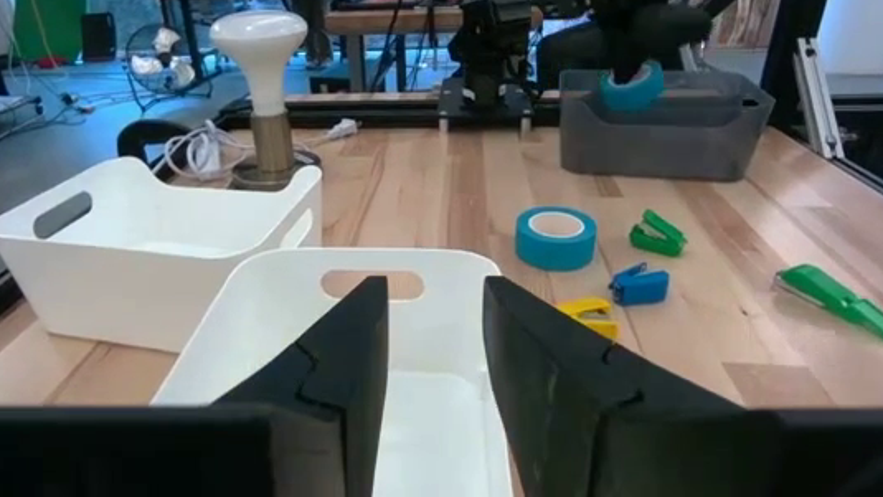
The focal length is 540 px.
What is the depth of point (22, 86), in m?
4.126
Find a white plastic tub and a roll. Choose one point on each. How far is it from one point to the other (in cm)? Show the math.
White plastic tub: pixel (91, 230), depth ≈ 42.0 cm
Roll: pixel (557, 227), depth ≈ 42.1 cm
Gap across the image ≈ 36.7 cm
Depth gap = 42.1 − 42.0 = 0.1 cm
Straight-line distance = √(gap across the image² + depth gap²) = √(36.7² + 0.1²) = 36.7 cm
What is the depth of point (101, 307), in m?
0.333
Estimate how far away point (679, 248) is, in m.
0.412
